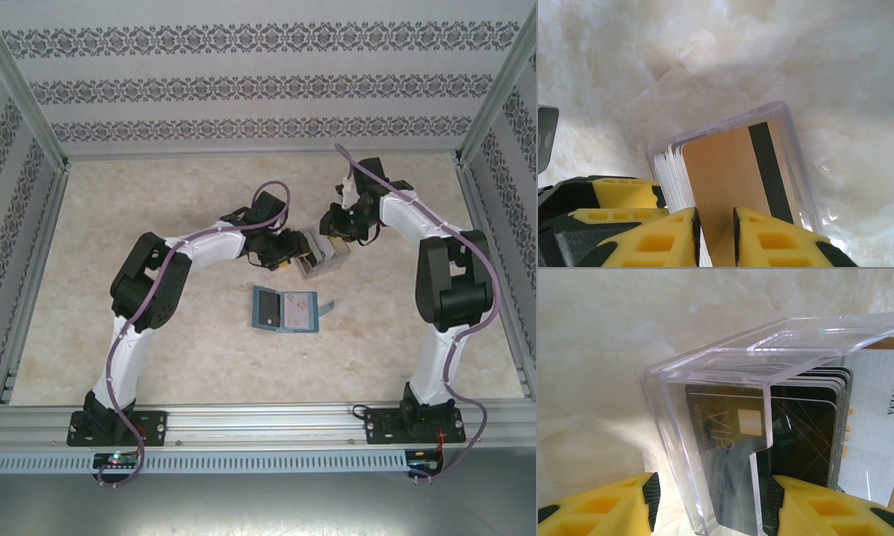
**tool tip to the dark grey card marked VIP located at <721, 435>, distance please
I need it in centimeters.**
About 2.5 centimeters straight-line.

